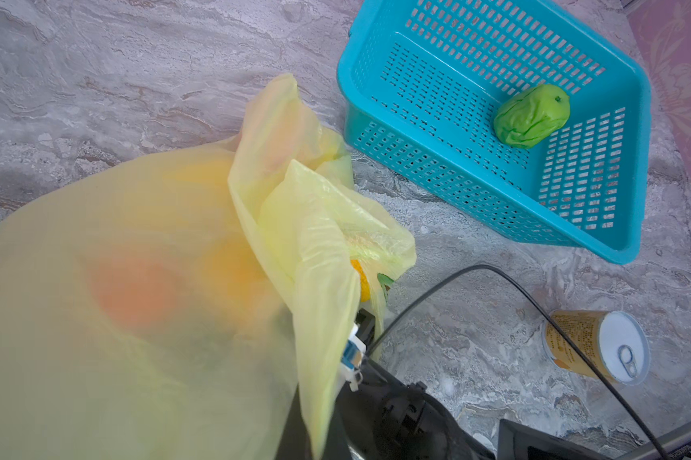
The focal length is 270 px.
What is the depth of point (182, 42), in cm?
32.3
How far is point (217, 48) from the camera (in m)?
0.331
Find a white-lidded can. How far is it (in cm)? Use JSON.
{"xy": [595, 352], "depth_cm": 30.1}
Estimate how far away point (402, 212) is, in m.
0.345
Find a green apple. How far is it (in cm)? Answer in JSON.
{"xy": [532, 115], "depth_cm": 34.6}
